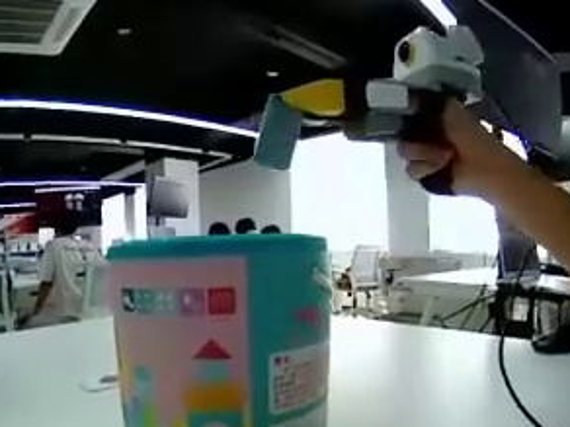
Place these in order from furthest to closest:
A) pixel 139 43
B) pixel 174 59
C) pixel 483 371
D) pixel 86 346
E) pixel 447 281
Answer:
pixel 174 59, pixel 139 43, pixel 447 281, pixel 86 346, pixel 483 371

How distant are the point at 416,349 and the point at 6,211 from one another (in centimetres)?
688.6

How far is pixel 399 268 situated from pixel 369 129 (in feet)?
15.654

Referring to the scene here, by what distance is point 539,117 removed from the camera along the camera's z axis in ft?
3.573

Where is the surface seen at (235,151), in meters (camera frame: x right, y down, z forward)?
(-0.768, -1.016, 6.544)

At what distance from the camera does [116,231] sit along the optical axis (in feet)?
19.655

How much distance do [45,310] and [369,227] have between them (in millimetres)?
4107

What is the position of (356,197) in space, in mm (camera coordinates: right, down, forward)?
(977, -237, 5638)

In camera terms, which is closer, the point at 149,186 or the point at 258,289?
the point at 258,289

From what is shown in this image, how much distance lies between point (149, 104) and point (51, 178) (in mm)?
2667

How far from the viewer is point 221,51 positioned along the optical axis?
383.8cm

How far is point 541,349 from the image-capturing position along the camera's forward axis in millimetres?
664

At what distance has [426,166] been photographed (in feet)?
1.188

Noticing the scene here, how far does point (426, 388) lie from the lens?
0.512 meters

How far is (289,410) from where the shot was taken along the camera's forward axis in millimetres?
286

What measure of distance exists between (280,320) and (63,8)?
8.659 ft

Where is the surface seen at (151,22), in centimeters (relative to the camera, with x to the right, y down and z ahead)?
(-103.3, -167.8, 309.2)

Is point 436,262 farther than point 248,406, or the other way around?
point 436,262

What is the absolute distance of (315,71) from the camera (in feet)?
14.566

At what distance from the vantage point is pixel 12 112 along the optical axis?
13.738 ft

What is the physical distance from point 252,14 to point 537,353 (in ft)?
10.803

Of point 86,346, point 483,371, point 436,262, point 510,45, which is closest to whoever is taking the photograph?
point 483,371

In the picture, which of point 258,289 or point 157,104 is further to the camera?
point 157,104
